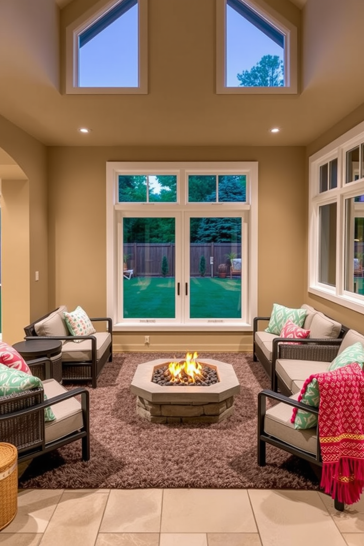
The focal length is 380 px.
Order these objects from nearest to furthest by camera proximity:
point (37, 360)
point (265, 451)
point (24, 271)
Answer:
point (265, 451) < point (37, 360) < point (24, 271)

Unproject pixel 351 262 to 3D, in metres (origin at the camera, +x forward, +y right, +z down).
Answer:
(4.27, 1.91, -0.12)

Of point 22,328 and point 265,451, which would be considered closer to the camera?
point 265,451

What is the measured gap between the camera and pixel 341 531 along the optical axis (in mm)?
2100

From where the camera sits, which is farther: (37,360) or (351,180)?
(351,180)

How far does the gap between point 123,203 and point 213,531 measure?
443 cm

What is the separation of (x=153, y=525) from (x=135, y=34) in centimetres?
418

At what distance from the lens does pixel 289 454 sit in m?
2.82

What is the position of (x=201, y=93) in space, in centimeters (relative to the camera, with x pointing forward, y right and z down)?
(371, 19, -176)

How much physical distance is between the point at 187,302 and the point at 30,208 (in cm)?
256

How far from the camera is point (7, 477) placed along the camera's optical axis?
210cm

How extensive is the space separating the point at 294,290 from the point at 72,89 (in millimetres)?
3945

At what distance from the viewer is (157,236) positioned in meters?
5.75

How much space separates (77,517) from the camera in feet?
7.24

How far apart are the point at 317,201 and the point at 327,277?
1059mm

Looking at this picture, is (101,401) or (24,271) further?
(24,271)

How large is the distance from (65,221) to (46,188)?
1.75 ft

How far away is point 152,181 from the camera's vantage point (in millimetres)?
5688

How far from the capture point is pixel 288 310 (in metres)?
4.85

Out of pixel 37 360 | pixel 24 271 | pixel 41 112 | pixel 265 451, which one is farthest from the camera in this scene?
pixel 24 271

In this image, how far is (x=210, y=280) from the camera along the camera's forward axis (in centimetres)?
579

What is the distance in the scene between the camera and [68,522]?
217cm

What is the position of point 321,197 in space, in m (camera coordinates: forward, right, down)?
(4.99, 1.83, -0.99)
